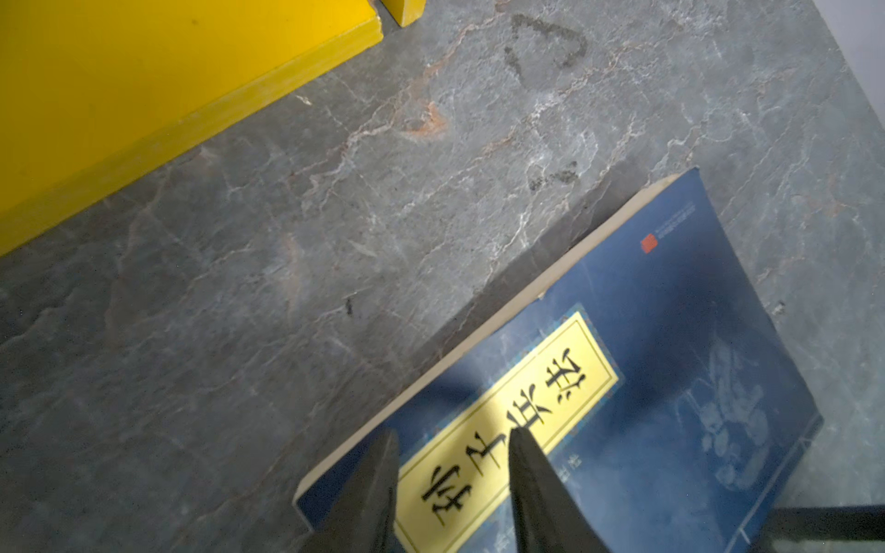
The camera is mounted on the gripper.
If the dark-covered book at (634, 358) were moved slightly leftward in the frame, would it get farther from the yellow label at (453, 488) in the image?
no
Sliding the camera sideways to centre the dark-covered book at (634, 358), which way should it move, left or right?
right
